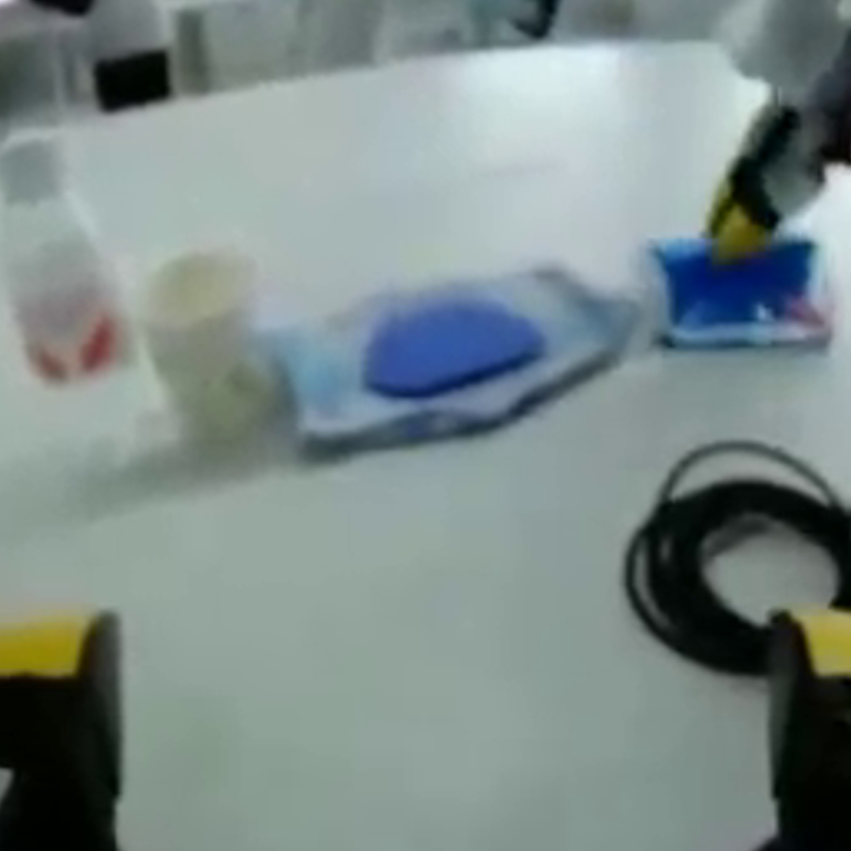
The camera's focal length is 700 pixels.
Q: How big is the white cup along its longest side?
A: 0.098 m
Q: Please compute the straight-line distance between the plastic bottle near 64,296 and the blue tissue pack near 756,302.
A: 0.406 m
